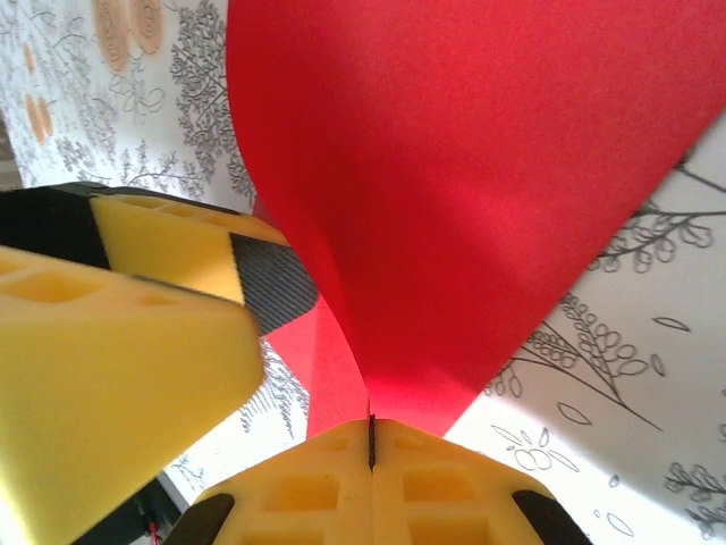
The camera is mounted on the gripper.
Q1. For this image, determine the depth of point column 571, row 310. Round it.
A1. 3 inches

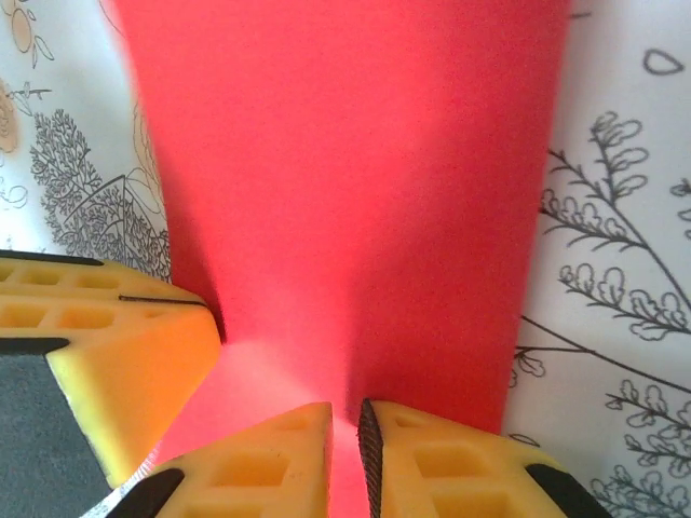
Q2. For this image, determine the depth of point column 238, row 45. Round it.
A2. 3 inches

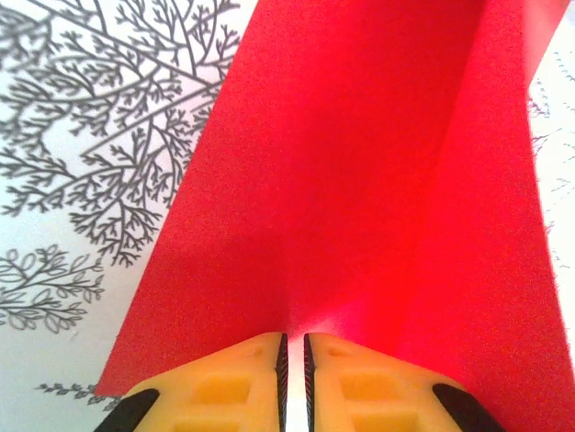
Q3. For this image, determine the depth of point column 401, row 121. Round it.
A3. 4 inches

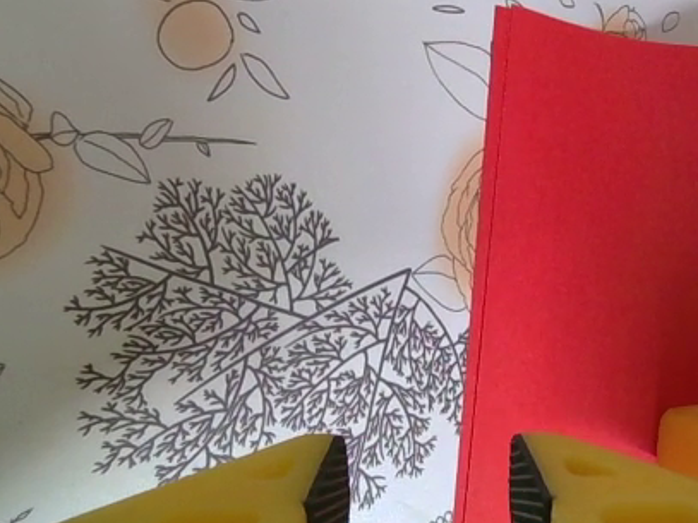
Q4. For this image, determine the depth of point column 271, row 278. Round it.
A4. 5 inches

